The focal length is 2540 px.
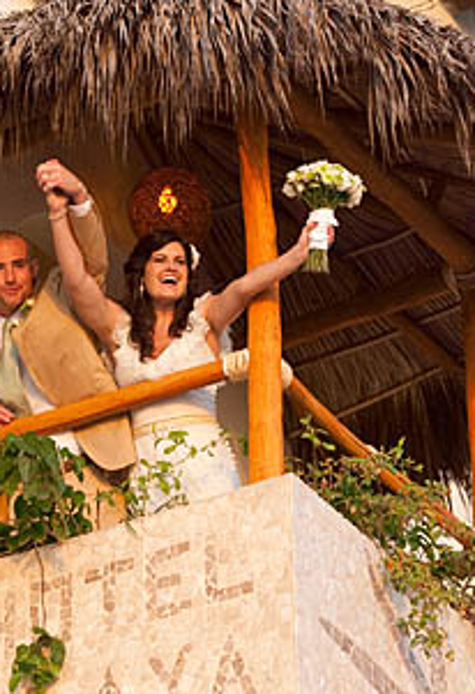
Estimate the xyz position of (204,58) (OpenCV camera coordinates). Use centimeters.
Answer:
(-9, -78, 686)

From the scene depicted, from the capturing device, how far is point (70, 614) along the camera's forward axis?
22.4 feet

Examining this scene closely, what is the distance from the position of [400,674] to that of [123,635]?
812 mm

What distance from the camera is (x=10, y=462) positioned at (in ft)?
22.7

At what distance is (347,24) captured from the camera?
6988mm

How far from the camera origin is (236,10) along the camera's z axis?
695cm

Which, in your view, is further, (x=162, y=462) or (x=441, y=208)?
(x=441, y=208)

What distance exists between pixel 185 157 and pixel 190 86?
1.48m

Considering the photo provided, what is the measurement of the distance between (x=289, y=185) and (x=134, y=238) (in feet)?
3.49

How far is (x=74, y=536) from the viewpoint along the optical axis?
6956 mm

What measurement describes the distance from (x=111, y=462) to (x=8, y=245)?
753 millimetres

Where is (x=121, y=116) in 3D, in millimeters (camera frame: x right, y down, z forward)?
(-324, -642, 7087)

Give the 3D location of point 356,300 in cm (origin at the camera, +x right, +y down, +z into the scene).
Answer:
(41, -16, 880)

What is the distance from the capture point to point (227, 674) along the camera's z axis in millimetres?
6499

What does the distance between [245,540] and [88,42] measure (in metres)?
1.44

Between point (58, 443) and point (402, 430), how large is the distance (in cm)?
230

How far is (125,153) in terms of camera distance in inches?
311

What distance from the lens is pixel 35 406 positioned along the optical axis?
7.40 m

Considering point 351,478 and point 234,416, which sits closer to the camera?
point 351,478

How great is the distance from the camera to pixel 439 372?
9138 mm

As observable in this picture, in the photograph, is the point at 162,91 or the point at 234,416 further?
the point at 234,416
